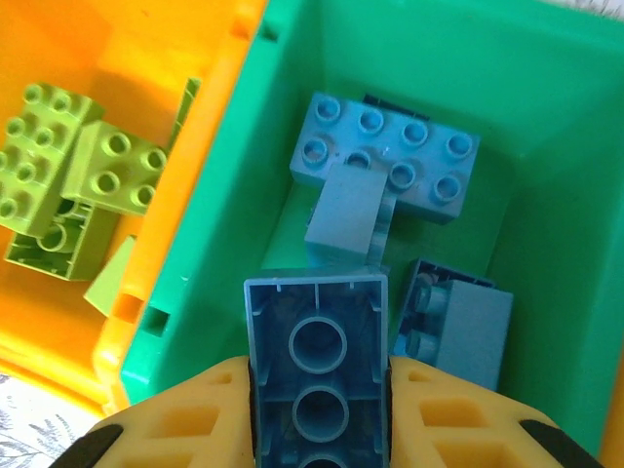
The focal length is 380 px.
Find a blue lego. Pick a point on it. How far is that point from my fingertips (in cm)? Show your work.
Where the fingertips would meet: pixel (319, 378), depth ≈ 9.3 cm
Blue lego: pixel (317, 322), depth ≈ 8.8 cm
Ahead = object depth - fingertip depth = 8.8 - 9.3 = -0.5 cm
Right of the fingertips ≈ -0.1 cm
Down from the fingertips ≈ -1.5 cm
Straight-line distance = √(ahead² + right² + down²) = √((-0.5)² + (-0.1)² + (-1.5)²) = 1.6 cm
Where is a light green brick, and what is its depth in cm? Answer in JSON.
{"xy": [70, 253], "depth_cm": 17.0}
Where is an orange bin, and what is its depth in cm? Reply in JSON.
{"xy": [127, 54], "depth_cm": 19.8}
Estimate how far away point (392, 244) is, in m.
0.17
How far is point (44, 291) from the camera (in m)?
0.17
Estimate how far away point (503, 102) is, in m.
0.14
